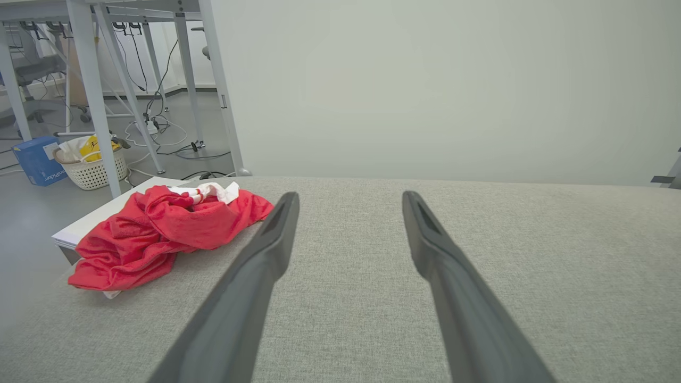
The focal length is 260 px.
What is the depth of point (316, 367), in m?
0.203
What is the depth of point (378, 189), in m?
0.434
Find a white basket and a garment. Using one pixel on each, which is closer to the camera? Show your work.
White basket: at (86, 172), depth ≈ 108.7 cm
Garment: at (168, 222), depth ≈ 24.6 cm
Depths: 24.6 < 108.7
Closer: garment
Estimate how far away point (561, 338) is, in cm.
21.5
